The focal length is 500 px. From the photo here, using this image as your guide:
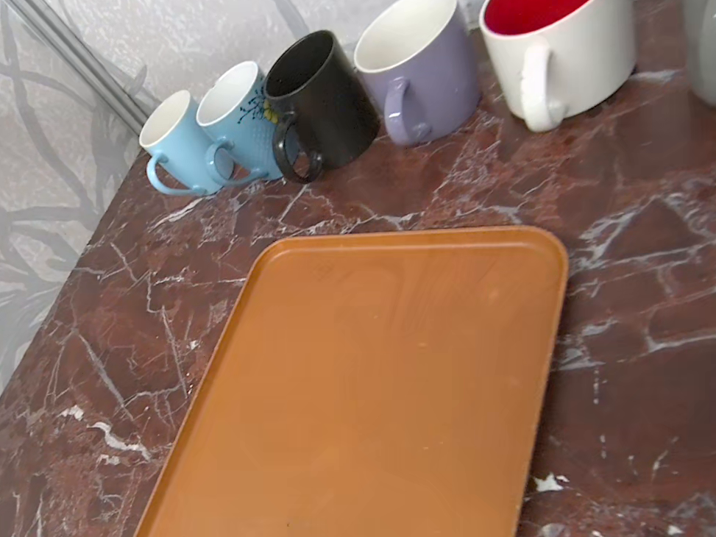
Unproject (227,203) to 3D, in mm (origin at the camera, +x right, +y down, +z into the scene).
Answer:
(-166, -76, 606)

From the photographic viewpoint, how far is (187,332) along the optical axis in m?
0.507

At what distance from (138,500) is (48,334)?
0.371 meters

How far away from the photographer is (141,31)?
72.1 cm

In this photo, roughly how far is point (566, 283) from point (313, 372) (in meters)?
0.180

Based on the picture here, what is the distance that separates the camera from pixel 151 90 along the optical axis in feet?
2.692

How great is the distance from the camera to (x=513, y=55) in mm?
397

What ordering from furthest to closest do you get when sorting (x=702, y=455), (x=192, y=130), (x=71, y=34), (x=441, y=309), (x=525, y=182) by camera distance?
1. (x=71, y=34)
2. (x=192, y=130)
3. (x=525, y=182)
4. (x=441, y=309)
5. (x=702, y=455)

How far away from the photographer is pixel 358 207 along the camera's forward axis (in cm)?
49.1

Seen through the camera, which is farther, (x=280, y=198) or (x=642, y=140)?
(x=280, y=198)

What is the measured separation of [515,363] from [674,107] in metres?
0.196

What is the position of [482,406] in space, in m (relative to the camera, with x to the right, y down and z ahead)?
(0.071, 0.081, 0.334)

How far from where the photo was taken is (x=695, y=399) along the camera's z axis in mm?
301

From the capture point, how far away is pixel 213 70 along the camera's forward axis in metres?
0.751

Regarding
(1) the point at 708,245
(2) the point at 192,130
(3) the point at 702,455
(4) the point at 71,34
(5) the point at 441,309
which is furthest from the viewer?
(4) the point at 71,34

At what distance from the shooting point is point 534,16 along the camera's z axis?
1.429 ft

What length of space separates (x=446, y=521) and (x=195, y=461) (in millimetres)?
212

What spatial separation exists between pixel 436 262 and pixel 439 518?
0.175 m

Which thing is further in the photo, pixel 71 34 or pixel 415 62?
pixel 71 34

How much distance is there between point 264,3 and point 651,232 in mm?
497

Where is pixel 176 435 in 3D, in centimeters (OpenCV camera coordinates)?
(-16.9, 14.7, 43.2)

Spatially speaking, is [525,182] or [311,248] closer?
[525,182]

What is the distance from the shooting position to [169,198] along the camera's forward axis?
26.90 inches
